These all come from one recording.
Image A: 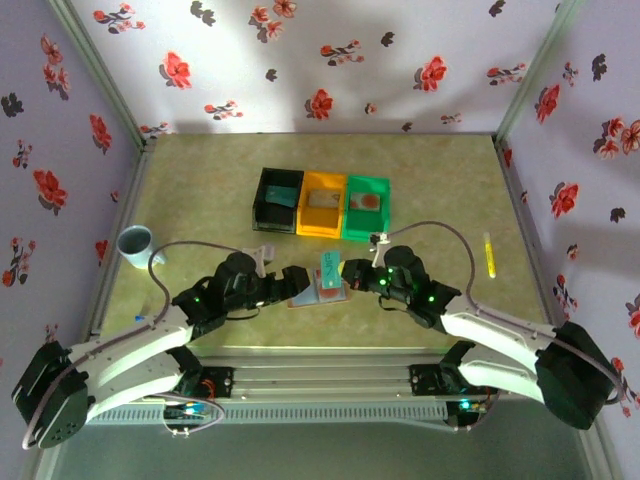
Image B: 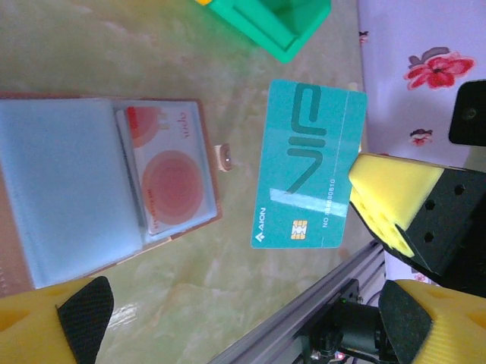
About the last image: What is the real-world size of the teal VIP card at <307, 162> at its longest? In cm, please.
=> around 8.3 cm
